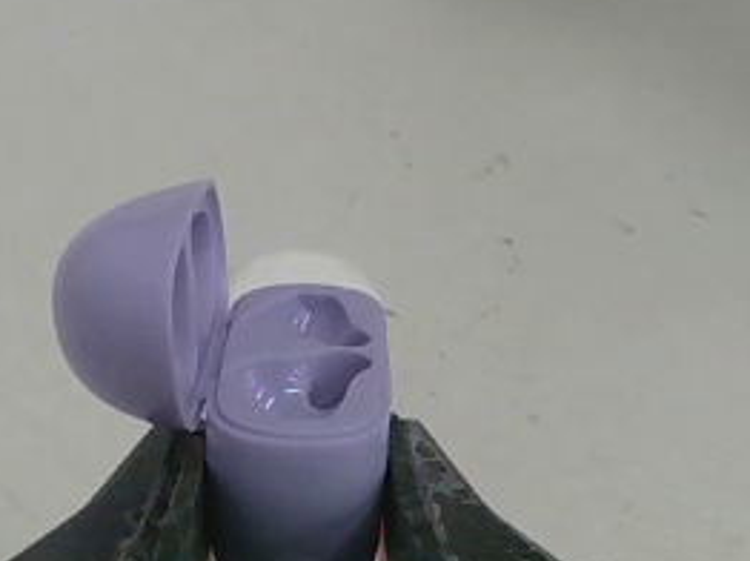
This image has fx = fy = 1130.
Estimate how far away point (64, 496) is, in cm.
29.2
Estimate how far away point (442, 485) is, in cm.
11.6
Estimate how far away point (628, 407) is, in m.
0.326
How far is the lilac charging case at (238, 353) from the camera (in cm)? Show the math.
Actual size ≈ 4.7 cm
Endpoints: (127, 203), (376, 539)
Apparent size = √((376 − 127)² + (539 − 203)²) = 418 px
Depth = focal length × actual size / apparent size = 1130 × 4.7 / 418 = 12.7 cm
